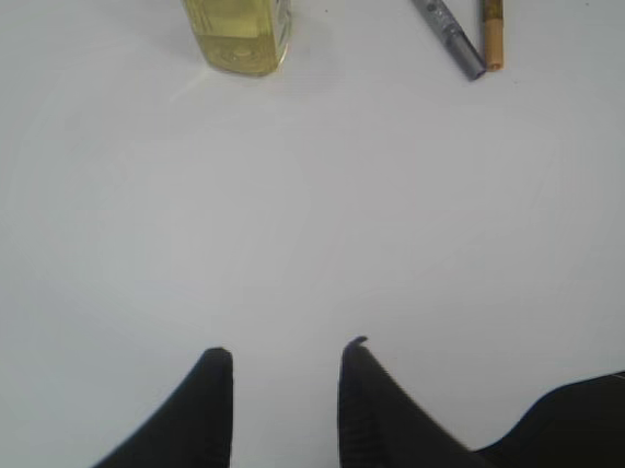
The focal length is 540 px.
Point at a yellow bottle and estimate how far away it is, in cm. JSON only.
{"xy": [239, 33], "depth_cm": 34.9}
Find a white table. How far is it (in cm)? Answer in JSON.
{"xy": [254, 219], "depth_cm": 37.1}
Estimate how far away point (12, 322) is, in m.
0.368
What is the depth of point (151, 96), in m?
0.391
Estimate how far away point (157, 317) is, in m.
0.363
